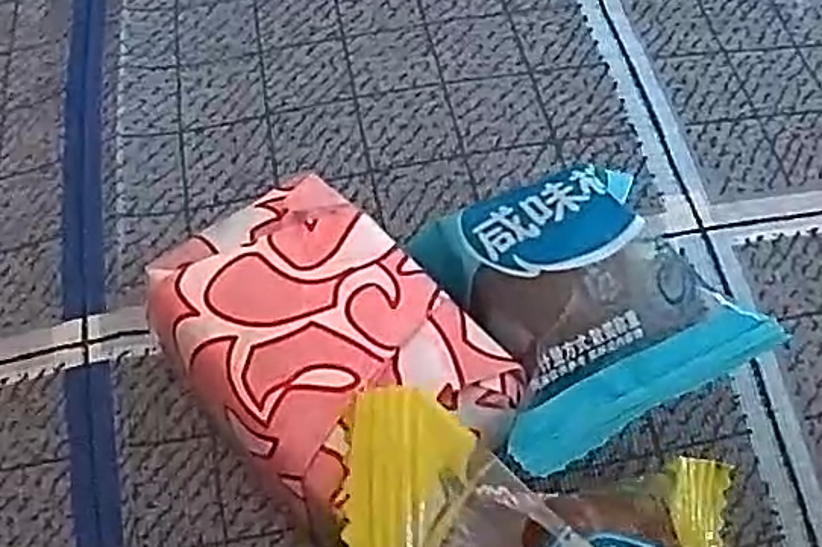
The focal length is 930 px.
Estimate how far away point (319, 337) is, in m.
0.114
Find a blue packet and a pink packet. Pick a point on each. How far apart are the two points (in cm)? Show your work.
Blue packet: at (610, 320), depth ≈ 11.8 cm
Pink packet: at (290, 306), depth ≈ 11.6 cm
Gap in the image plane ≈ 4.1 cm
Depth gap = 11.8 - 11.6 = 0.2 cm
Total distance = √(gap in the image plane² + depth gap²) = √(4.1² + 0.2²) = 4.1 cm
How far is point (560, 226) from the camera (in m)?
0.125
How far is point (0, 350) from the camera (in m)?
0.139
